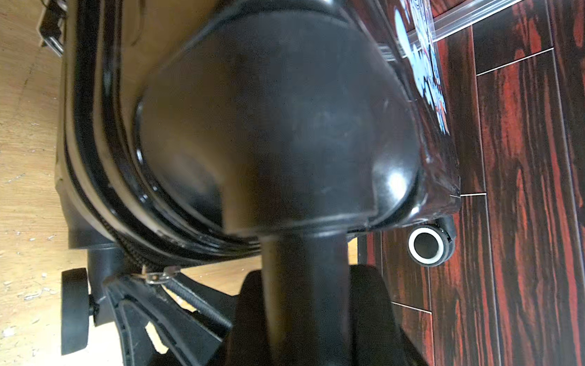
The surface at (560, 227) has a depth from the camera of 350 millimeters.
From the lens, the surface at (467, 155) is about 456 millimeters away.
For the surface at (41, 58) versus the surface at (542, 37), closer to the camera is the surface at (41, 58).
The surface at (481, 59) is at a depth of 451 millimeters.
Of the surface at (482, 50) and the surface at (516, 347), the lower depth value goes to the surface at (516, 347).
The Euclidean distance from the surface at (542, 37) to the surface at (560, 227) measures 311 millimeters.
